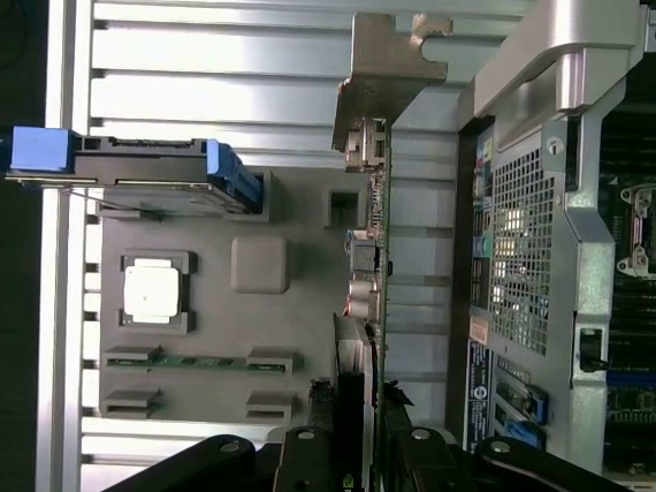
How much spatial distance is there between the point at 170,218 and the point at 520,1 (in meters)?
0.335

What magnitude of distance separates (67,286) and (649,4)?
0.424 meters

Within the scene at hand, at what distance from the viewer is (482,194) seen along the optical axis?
0.336 metres

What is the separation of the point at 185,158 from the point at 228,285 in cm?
16.6

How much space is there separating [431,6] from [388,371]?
0.301 meters

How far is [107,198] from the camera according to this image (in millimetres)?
287

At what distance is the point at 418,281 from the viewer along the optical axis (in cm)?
37.1

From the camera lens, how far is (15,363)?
4.002 feet

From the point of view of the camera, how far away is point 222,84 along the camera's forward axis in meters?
0.377

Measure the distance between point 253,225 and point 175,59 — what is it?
15.3 cm

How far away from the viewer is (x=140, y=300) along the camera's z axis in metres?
0.351

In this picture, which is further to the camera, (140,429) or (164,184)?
(140,429)

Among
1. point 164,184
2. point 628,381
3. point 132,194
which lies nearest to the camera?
point 164,184

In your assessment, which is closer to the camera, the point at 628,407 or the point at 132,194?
the point at 132,194

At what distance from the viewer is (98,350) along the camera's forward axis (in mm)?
371

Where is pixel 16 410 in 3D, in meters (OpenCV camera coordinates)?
(-0.850, 0.450, 1.219)

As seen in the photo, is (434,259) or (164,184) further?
(434,259)

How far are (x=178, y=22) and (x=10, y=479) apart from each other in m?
1.398

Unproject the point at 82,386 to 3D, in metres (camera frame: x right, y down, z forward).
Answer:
(-0.205, 0.117, 0.373)

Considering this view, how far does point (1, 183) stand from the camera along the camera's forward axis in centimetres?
123.7

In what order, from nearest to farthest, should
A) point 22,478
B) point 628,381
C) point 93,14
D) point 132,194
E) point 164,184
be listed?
1. point 164,184
2. point 132,194
3. point 628,381
4. point 93,14
5. point 22,478

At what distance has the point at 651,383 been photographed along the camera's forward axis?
0.345 meters

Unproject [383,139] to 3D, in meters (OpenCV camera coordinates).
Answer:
(0.017, -0.033, 0.141)
